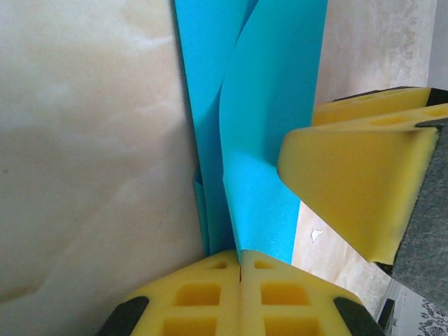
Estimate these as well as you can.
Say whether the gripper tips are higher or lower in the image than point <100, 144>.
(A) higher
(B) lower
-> (B)
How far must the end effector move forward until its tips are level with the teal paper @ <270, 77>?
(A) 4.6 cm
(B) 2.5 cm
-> (B)
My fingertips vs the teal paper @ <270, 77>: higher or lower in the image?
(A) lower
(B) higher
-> (A)
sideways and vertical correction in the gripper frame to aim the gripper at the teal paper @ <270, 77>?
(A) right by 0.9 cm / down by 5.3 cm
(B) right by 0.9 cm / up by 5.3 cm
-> (B)
